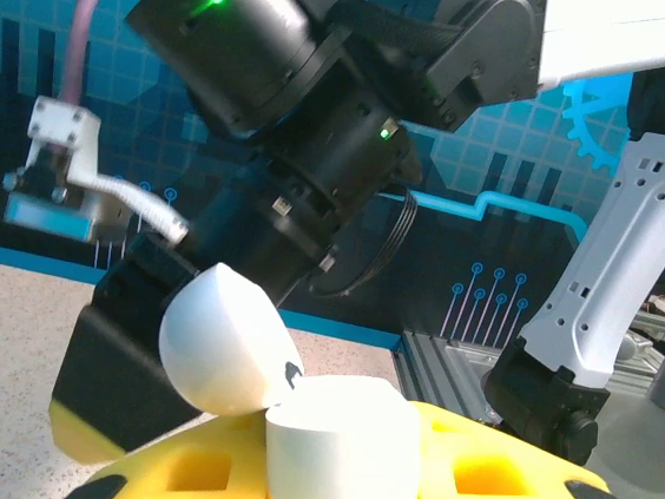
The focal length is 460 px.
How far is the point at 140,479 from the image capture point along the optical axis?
0.200 ft

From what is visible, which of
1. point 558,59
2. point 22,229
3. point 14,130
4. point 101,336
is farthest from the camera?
point 22,229

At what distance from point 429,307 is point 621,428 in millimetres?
301

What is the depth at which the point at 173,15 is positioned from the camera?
157mm

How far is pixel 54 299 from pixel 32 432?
232mm

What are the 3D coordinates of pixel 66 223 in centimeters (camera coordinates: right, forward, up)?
(-11.2, 19.3, 1.1)

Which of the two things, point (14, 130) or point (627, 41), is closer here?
point (627, 41)

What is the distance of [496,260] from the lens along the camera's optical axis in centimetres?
69.2

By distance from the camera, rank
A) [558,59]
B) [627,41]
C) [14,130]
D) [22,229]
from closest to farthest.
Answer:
[558,59]
[627,41]
[14,130]
[22,229]

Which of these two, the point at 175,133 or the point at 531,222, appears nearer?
the point at 175,133

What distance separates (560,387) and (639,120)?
0.697 feet

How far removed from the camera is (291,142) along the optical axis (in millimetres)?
198

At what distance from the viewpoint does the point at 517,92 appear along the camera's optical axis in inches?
8.42

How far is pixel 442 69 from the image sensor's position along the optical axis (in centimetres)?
17.9

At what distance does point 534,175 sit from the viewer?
65.6cm

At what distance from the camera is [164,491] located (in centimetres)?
6.0

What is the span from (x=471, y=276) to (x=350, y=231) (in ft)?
0.651

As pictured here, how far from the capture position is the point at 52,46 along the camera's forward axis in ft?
1.932

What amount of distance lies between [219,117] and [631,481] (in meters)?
0.578

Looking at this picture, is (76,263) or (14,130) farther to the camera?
(76,263)

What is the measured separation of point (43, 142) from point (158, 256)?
2.89 inches

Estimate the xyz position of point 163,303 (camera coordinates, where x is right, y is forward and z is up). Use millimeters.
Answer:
(-64, 175, -21)

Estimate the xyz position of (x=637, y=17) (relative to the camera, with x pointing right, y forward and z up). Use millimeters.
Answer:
(162, 243, 123)
